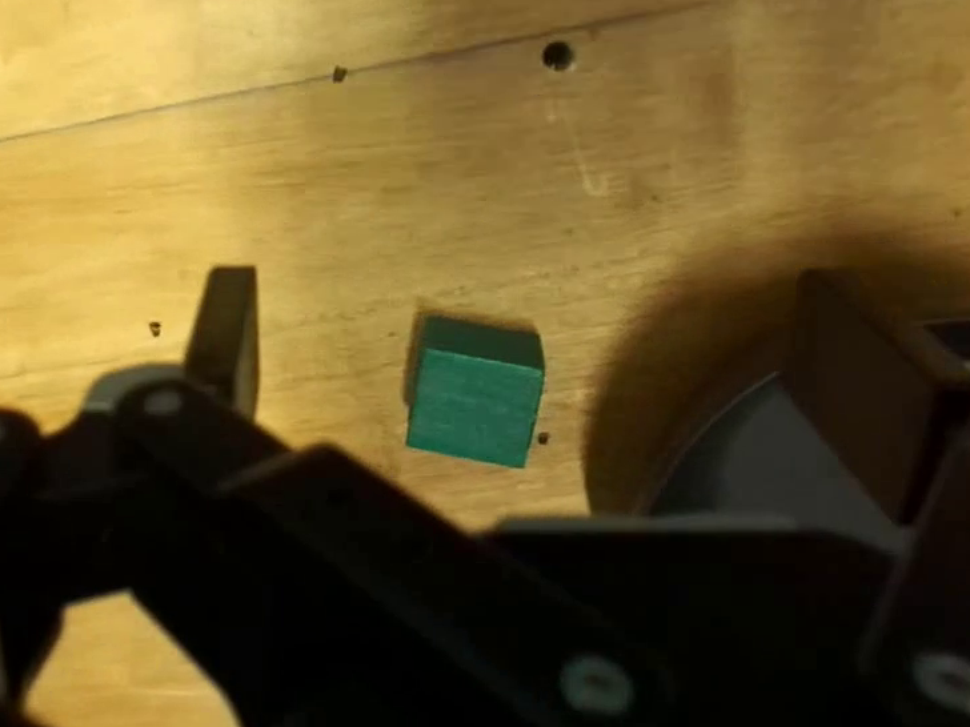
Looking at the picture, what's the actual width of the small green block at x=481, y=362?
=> 0.047 m
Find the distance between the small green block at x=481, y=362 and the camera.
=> 0.362 m
